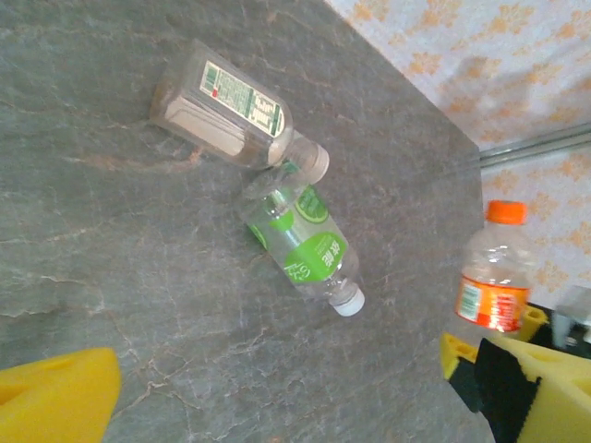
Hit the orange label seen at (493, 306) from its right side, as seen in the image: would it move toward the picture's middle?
yes
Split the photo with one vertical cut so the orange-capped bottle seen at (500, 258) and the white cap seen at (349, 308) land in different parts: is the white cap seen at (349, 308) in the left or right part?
left
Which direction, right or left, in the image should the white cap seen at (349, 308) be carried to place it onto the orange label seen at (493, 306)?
right
